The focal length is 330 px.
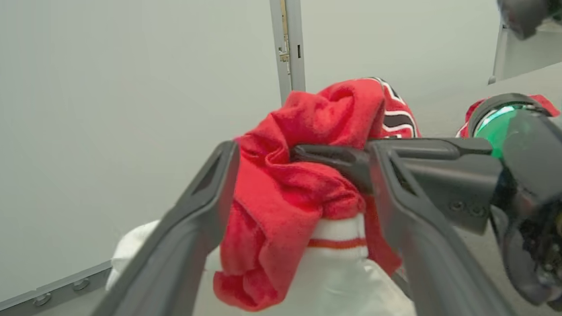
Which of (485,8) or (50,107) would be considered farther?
(485,8)

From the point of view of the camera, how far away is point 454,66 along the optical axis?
3.876 ft

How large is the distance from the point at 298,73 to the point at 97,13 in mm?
480

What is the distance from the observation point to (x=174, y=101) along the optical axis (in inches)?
29.48

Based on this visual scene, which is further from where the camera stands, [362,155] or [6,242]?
[6,242]

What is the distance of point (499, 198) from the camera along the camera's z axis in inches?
4.37

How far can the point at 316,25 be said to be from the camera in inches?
33.40

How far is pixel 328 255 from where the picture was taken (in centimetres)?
13.4

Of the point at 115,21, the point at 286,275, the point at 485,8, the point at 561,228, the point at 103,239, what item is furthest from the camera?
the point at 485,8

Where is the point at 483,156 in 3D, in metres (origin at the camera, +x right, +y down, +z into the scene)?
(0.076, -0.001, 0.120)

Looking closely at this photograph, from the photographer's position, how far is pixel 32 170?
2.168 feet

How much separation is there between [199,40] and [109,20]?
0.588 ft

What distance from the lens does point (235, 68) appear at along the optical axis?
79.0cm

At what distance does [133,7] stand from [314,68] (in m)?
0.466

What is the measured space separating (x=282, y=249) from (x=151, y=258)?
2.23 inches

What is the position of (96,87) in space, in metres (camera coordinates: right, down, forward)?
(-0.369, -0.143, 0.663)

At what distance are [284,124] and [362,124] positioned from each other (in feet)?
0.110

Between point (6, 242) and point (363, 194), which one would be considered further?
point (6, 242)

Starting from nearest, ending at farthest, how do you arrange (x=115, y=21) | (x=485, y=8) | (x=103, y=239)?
1. (x=115, y=21)
2. (x=103, y=239)
3. (x=485, y=8)

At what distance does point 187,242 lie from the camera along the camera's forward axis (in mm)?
75

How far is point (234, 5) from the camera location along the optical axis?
735mm

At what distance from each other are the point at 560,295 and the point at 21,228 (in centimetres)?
85.8

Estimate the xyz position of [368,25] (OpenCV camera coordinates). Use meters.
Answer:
(0.259, -0.390, 0.930)
